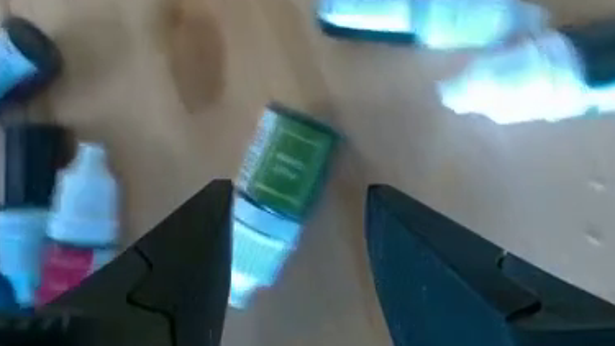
Prompt: Which way would a fan aimed from the dark food coloring bottle near 12,64 at the white-capped bottle near 605,66 push the air, right or left as seen by the camera?
(A) right
(B) left
Response: A

Prompt: Which side of the image has the dark food coloring bottle near 12,64 in it, right or left?
(A) left
(B) right
Response: A

Prompt: If the image were rotated by four quarter turns, would the white-capped bottle near 605,66 sit on the right or left?
(A) left
(B) right
Response: B

